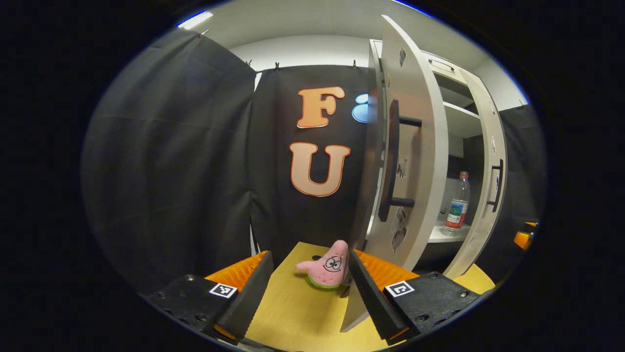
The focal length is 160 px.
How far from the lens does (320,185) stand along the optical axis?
0.806 meters

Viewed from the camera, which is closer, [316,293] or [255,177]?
[316,293]

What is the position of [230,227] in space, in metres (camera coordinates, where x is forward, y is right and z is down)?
(0.726, -0.441, 0.301)

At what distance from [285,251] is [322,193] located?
20.13 inches

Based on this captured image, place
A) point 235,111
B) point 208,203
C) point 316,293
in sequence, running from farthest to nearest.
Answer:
point 235,111 → point 208,203 → point 316,293

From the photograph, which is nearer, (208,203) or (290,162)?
(208,203)

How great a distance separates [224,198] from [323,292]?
66.2 centimetres

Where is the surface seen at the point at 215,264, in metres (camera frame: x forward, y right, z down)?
(0.603, -0.523, 0.525)

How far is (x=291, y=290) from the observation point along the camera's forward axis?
430 millimetres

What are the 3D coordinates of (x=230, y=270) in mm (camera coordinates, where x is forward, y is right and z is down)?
(90, -64, 81)

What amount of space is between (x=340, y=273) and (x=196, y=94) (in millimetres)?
1008

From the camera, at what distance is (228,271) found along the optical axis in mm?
87

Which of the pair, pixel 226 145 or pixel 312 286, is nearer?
pixel 312 286

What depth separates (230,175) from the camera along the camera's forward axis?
0.731 m

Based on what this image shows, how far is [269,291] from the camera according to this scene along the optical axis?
16.25 inches

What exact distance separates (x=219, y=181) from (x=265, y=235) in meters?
0.473

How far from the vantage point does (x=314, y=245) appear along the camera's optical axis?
841 mm

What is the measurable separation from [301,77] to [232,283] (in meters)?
1.091

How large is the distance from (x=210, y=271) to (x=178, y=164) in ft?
2.108

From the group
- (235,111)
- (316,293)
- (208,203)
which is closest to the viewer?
(316,293)

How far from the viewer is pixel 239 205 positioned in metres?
0.776

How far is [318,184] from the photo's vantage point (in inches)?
31.81

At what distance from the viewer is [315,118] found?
789 millimetres
